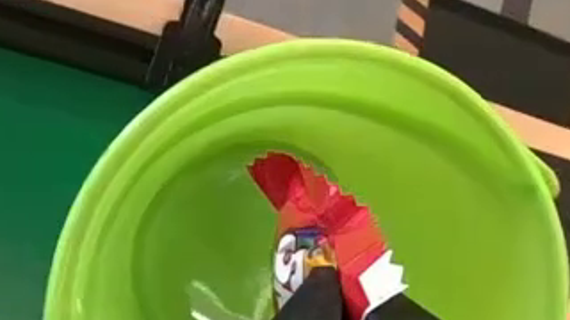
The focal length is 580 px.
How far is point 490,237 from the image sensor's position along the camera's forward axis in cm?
18.7

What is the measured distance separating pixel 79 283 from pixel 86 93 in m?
0.127

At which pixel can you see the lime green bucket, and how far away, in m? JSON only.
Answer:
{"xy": [497, 194], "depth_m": 0.182}

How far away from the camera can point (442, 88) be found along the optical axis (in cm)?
16.4

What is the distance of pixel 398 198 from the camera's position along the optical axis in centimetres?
20.4

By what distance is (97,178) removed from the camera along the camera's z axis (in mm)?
140

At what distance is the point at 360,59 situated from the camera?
15.8 cm

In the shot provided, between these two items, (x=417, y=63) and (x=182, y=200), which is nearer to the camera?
(x=417, y=63)

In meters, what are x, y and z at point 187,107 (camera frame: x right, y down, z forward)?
(-0.025, -0.013, 0.152)

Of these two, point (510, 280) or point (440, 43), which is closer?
point (510, 280)

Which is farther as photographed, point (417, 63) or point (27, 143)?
point (27, 143)

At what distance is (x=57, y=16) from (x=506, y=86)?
3.906 feet

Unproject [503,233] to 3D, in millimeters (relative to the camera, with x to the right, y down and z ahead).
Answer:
(70, 24, 184)

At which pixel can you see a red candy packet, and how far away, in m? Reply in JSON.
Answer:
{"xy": [309, 237], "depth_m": 0.111}

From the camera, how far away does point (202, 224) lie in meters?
0.239

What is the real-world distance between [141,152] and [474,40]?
1.255 metres

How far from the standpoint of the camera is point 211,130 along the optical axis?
0.194m

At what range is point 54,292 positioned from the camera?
13.8cm
